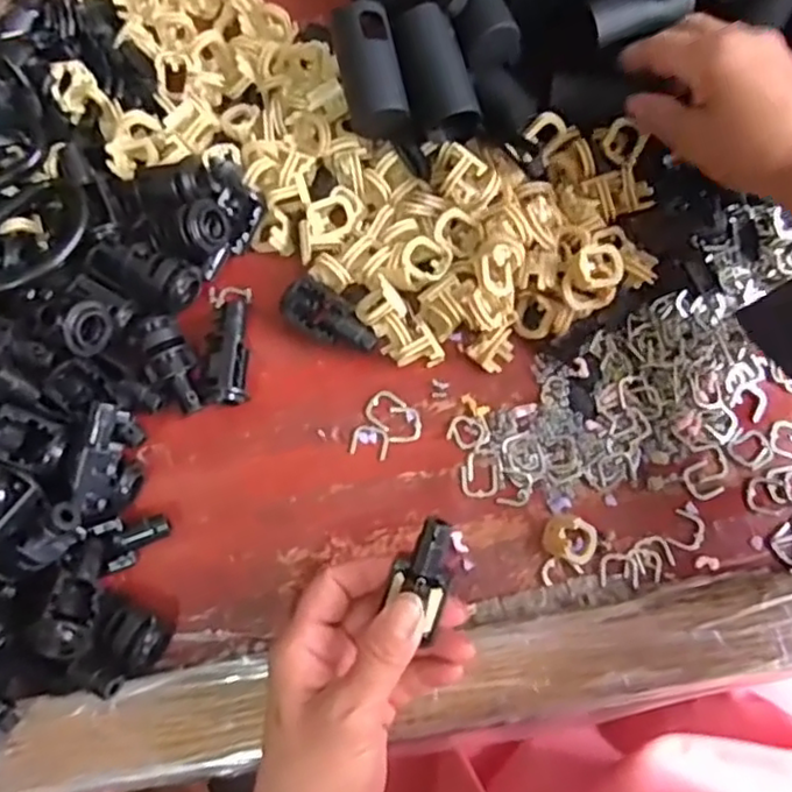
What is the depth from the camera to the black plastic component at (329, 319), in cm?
38.7
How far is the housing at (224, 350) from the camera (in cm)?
37.7
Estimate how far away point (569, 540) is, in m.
0.360
